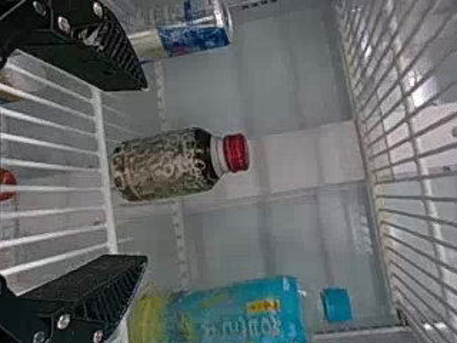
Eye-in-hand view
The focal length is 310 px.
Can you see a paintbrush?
no
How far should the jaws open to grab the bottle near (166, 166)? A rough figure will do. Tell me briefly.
The bottle near (166, 166) is approximately 63 millimetres in width.
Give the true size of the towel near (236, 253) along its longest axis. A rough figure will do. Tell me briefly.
I don't see the towel anywhere in the frame.
